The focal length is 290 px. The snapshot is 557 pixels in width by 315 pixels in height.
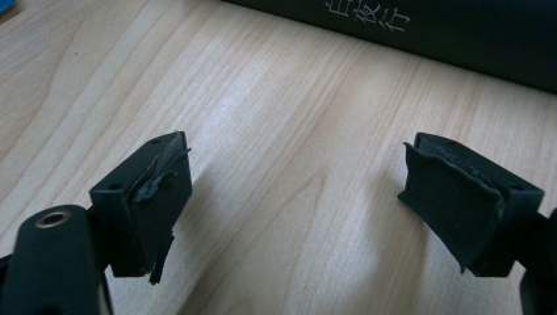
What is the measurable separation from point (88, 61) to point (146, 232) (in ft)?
0.335

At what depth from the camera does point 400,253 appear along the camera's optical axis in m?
0.093

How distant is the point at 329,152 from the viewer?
0.108 m

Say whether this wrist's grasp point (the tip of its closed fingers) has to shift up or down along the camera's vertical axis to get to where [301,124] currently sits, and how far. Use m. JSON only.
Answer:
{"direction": "up", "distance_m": 0.021}

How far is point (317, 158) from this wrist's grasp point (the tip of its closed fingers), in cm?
1.1

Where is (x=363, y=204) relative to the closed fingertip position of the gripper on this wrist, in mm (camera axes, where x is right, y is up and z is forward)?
(20, -9, -14)

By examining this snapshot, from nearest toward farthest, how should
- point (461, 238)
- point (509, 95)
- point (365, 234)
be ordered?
1. point (461, 238)
2. point (365, 234)
3. point (509, 95)

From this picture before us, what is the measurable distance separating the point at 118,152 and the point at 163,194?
0.161ft

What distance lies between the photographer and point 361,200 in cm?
10.1

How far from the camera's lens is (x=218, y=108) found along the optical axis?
0.116 meters

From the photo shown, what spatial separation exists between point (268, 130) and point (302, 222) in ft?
0.125

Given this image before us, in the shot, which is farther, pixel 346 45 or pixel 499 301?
pixel 346 45

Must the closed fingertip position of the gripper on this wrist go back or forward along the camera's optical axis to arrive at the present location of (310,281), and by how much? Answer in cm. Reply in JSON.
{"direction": "back", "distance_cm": 2.4}

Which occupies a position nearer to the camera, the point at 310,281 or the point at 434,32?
the point at 310,281

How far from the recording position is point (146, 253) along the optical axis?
2.56 inches

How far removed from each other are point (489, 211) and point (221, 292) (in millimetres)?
75

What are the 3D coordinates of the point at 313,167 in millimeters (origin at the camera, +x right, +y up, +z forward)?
(13, -4, 106)

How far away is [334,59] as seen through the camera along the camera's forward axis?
0.418 feet

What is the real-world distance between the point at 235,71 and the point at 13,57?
10.0 cm

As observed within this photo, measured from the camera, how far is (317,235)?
0.313 feet

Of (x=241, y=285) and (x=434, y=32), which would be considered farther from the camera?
(x=434, y=32)

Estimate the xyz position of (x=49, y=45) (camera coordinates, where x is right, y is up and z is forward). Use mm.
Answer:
(-105, 52, 130)

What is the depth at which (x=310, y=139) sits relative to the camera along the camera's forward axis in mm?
111

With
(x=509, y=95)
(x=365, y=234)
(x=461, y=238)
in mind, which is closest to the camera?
(x=461, y=238)

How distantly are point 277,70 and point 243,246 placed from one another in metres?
0.075

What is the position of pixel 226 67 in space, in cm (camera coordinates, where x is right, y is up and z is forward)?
(-2.3, 4.0, 12.5)

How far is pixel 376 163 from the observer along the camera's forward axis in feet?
0.350
